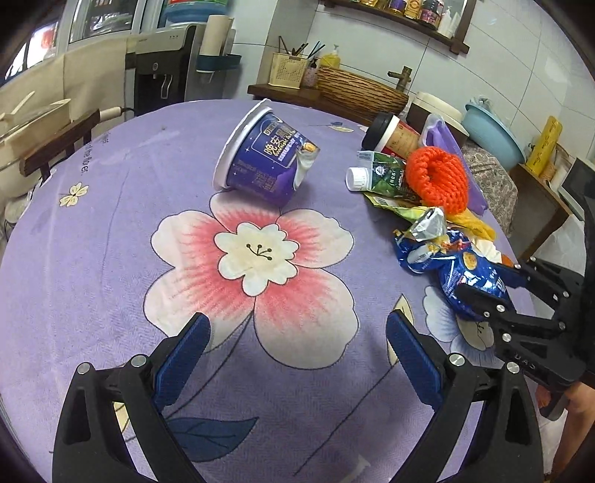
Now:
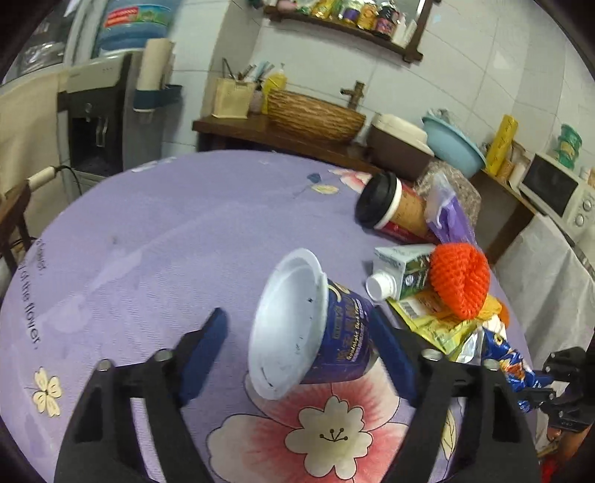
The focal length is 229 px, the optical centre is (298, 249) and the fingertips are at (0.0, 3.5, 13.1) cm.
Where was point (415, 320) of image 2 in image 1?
[383, 205]
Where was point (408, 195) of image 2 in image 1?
[405, 128]
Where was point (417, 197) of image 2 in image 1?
[415, 133]
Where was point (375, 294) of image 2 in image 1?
[350, 184]
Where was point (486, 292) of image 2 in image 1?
[461, 189]
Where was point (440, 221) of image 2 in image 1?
[428, 143]
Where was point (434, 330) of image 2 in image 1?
[398, 209]
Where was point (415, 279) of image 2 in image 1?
[387, 172]
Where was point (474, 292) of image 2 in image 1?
[444, 183]
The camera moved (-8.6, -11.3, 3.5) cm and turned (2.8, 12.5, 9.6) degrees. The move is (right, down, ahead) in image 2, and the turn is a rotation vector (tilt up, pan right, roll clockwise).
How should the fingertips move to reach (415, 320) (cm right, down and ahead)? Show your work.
Same point in image 1: (383, 205)
Lens distortion: too large to triangulate
Depth by eye: about 19.9 cm
Right of the camera: about 11.6 cm
Down from the camera: about 7.0 cm
From the fingertips = (right, down, depth) - fingertips = (11.6, 7.0, 19.9) - (0.0, 3.5, 13.1) = (11.6, 3.5, 6.8) cm
Between the fingers? no
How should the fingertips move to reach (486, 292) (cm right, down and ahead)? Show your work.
Same point in image 1: (461, 189)
Lens distortion: too large to triangulate
Depth by eye: about 17.0 cm
Right of the camera: about 19.0 cm
Down from the camera: about 4.4 cm
From the fingertips = (right, down, depth) - fingertips = (19.0, 4.4, 17.0) - (0.0, 3.5, 13.1) = (19.0, 0.9, 3.9) cm
Between the fingers? no
